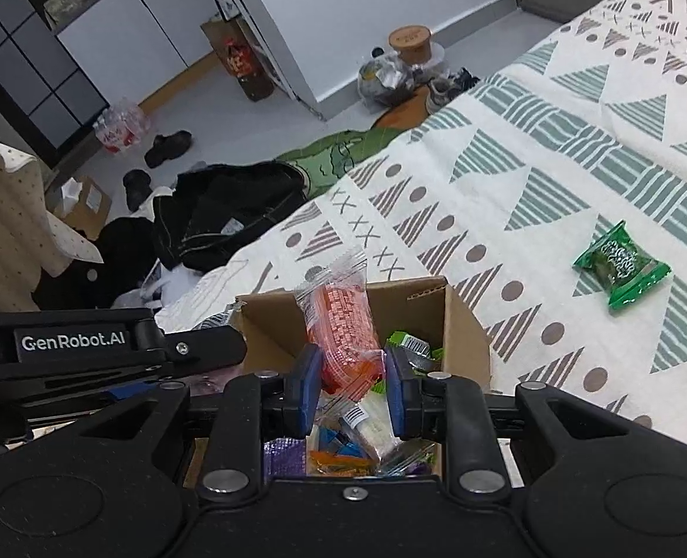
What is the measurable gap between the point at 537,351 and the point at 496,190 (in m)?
0.159

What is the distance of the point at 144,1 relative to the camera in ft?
5.836

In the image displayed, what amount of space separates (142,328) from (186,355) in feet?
0.076

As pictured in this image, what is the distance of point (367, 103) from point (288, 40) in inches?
12.93

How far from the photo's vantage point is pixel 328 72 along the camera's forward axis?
1.297 metres

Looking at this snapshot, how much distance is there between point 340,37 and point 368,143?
0.377 metres

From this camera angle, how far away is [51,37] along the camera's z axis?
1997 mm

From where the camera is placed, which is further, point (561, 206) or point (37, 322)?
point (561, 206)

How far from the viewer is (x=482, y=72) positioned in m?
1.223

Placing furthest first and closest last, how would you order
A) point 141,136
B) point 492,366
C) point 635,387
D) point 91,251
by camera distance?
point 141,136 > point 91,251 > point 492,366 > point 635,387

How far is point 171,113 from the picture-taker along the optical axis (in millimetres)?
2010

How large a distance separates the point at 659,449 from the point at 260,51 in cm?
166.2

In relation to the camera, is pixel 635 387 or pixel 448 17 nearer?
pixel 635 387

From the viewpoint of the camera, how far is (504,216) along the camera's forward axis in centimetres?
35.0

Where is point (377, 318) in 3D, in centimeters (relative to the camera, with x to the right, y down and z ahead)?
(2.1, 2.5, 27.2)

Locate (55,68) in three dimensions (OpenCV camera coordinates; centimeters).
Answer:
(-188.8, -131.7, 213.9)

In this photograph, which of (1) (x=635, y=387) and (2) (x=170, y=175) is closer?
(1) (x=635, y=387)

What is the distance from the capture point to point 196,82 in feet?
7.025

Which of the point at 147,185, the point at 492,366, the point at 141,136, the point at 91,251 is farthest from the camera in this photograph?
the point at 141,136

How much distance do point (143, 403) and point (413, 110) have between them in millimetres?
1266

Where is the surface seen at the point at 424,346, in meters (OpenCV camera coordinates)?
(0.050, 0.043, 0.268)

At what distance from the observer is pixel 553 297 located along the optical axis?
28.9cm

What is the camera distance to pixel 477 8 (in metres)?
1.322
